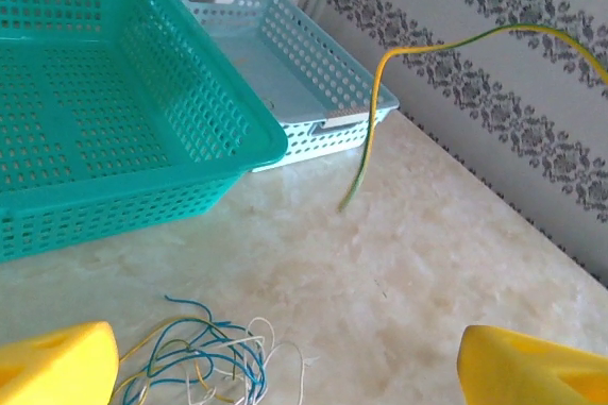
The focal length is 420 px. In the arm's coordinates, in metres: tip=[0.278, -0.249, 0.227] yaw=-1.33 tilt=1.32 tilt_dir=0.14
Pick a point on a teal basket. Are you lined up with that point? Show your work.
Teal basket: at (105, 120)
Spot straight below the gripper: below the image
Gap right in the image ≈ -0.120 m
Gap up in the image ≈ 0.314 m
Image right, in the arm's axes = (cos(yaw), sin(yaw)) = (cos(-1.33), sin(-1.33)) = (0.238, -0.971)
Image up, in the arm's axes = (-sin(yaw), cos(yaw)) = (0.971, 0.238)
Move = gap right × image right + gap up × image up = -0.120 × (0.238, -0.971) + 0.314 × (0.971, 0.238) = (0.276, 0.191) m
Target = tip + move = (0.278, -0.249) + (0.276, 0.191) = (0.554, -0.058) m
Distance to move = √(0.276² + 0.191²) = 0.336 m
Lined up (within 0.02 m)? 0.336 ≥ 0.02, so no
